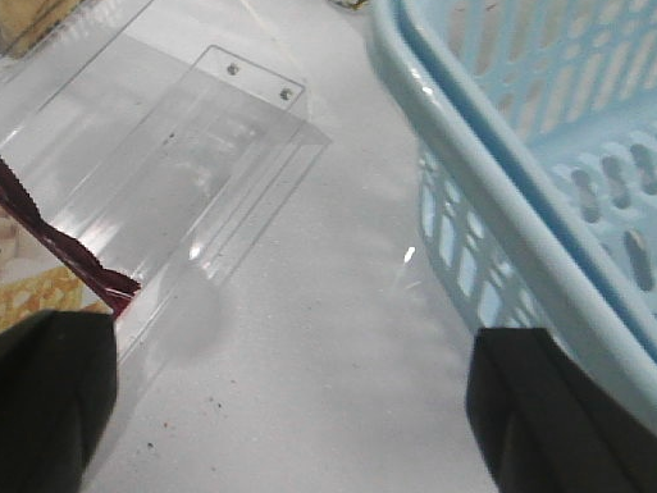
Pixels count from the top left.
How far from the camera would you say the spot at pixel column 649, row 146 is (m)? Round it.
About 0.41m

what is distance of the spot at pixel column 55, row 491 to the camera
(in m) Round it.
About 0.08m

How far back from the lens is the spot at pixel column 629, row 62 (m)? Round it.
About 0.37m

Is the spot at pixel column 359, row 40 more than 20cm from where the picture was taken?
Yes

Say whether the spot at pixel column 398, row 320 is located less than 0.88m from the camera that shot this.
Yes

